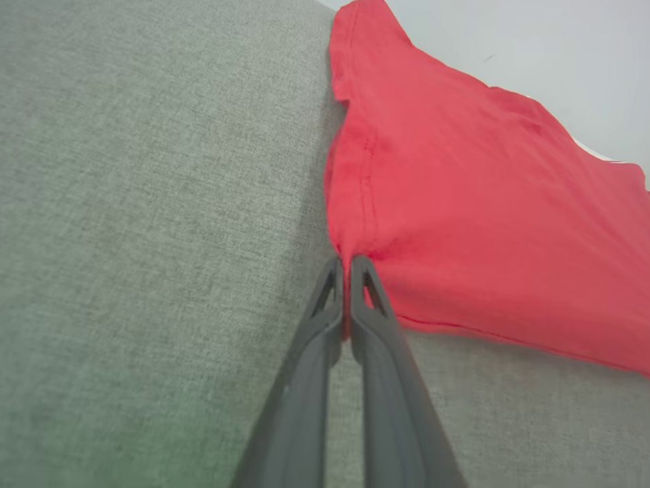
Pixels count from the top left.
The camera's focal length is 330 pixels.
the spot at pixel x=314, y=386 camera depth = 2.5 inches
the red fabric at x=485, y=217 or the spot at pixel x=422, y=268 in front = the spot at pixel x=422, y=268
depth reading for the spot at pixel x=337, y=81 = 8.5 inches
closer one (the spot at pixel x=303, y=47, the spot at pixel x=244, y=219) = the spot at pixel x=244, y=219
the spot at pixel x=244, y=219 ↔ the red fabric at x=485, y=217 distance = 5.7 inches
